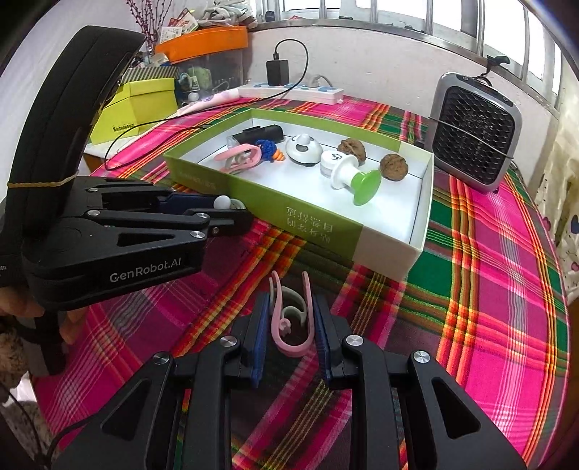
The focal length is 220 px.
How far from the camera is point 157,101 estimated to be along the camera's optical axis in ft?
1.21

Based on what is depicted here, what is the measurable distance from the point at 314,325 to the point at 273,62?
51.6cm

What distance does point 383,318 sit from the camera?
0.389 feet

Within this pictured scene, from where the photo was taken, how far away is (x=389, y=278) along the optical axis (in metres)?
0.13

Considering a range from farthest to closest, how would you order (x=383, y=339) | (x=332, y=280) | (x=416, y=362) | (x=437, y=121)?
(x=437, y=121), (x=332, y=280), (x=383, y=339), (x=416, y=362)

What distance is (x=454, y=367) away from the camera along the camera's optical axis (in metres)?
0.09

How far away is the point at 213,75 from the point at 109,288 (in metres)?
0.64

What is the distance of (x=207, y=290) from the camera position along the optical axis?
13.5 cm

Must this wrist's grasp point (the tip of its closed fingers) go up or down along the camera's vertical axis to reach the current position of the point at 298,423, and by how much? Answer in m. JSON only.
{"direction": "down", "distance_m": 0.054}

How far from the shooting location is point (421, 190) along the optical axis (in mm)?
187

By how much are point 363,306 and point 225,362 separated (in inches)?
3.44

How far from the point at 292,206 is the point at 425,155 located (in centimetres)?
16.1

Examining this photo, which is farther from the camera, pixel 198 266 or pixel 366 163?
pixel 366 163

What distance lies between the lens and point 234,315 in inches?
4.91

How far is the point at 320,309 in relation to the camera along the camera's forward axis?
99mm

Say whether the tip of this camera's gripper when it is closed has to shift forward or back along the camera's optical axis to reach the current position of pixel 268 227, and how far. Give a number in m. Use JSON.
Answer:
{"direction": "forward", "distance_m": 0.037}

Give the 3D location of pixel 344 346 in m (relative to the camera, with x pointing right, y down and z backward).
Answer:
(0.021, 0.039, -0.075)

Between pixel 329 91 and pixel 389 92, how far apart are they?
0.652 feet

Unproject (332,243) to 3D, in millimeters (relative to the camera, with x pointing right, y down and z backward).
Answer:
(29, 1, -142)

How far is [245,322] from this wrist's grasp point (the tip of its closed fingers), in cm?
4.3

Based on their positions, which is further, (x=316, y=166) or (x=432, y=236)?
(x=316, y=166)

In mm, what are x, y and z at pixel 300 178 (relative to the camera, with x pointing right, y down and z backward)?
(11, -60, -205)

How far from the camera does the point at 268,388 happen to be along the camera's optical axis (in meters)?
0.10

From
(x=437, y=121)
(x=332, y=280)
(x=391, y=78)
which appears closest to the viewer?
(x=332, y=280)

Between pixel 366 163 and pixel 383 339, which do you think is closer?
pixel 383 339

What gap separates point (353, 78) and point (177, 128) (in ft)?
1.47

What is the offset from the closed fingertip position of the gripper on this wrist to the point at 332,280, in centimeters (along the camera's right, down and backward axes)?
(2.6, -1.3, -0.8)
